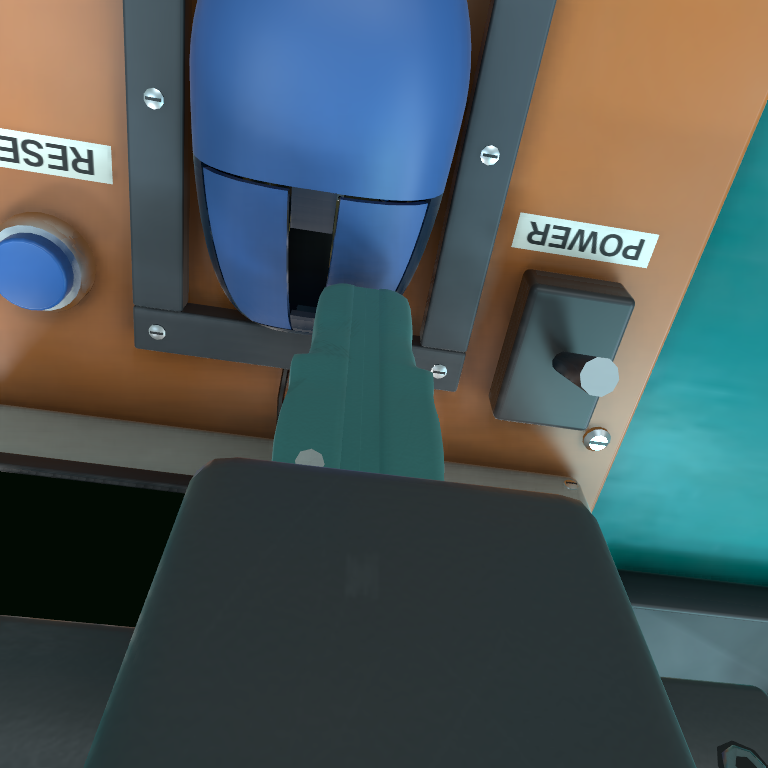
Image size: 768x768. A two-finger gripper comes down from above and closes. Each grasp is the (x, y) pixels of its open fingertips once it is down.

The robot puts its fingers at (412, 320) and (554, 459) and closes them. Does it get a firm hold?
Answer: No

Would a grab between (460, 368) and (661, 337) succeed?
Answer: Yes

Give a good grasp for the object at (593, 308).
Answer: [[470, 345], [645, 370]]

